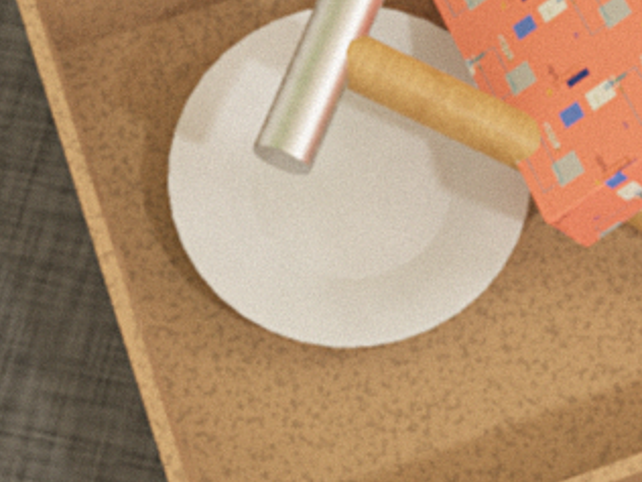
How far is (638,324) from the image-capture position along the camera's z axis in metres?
0.86

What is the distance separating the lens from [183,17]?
91.2 centimetres

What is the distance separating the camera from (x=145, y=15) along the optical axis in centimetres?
90.0

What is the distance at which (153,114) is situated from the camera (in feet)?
2.94

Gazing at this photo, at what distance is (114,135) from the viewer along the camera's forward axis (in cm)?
89.5

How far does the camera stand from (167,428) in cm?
77.8

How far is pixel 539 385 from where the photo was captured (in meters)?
0.85

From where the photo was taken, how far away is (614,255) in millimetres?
868

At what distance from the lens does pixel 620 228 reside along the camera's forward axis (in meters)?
0.87
